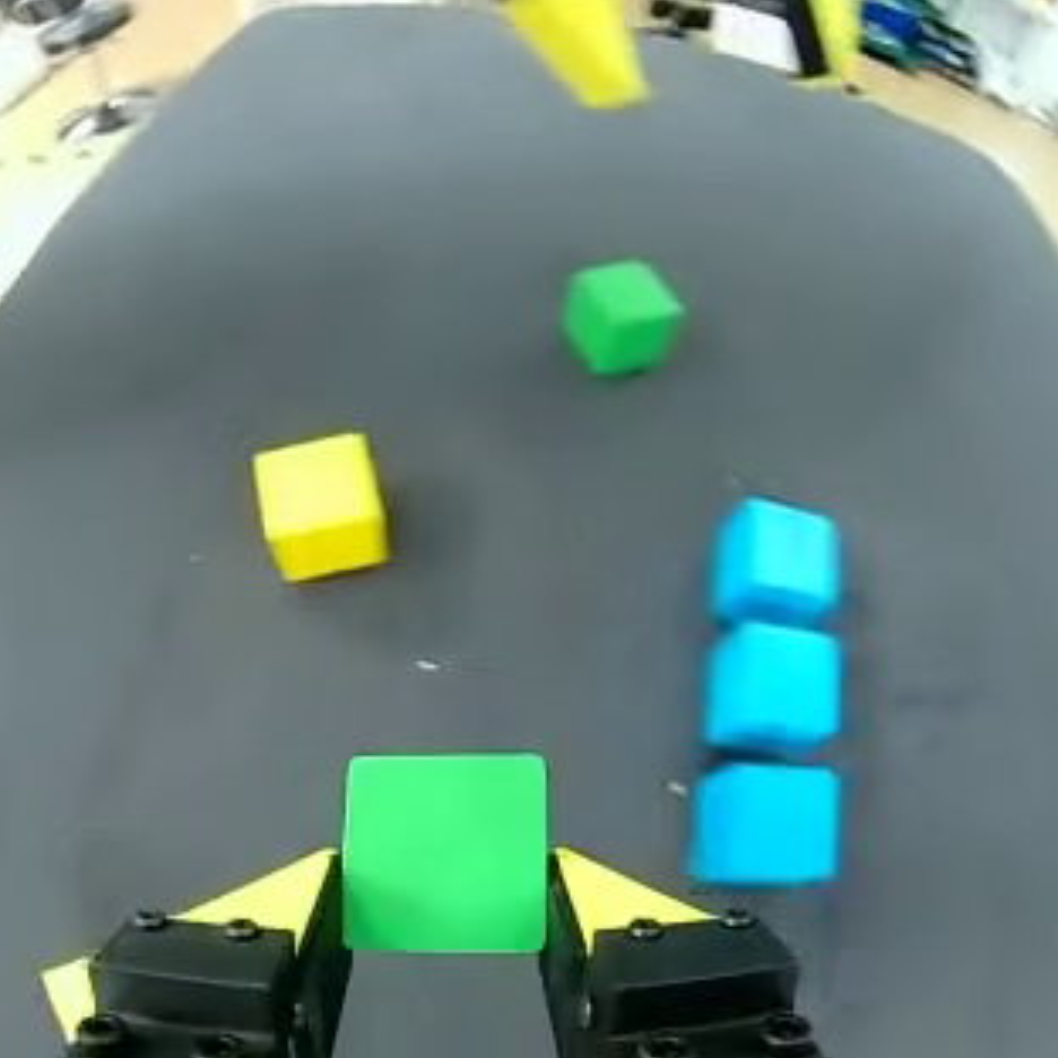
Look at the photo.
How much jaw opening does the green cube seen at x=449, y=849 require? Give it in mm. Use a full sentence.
The physical width of the green cube seen at x=449, y=849 comes out to 30 mm.

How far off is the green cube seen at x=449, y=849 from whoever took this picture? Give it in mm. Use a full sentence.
In camera coordinates, the green cube seen at x=449, y=849 has a depth of 99 mm.

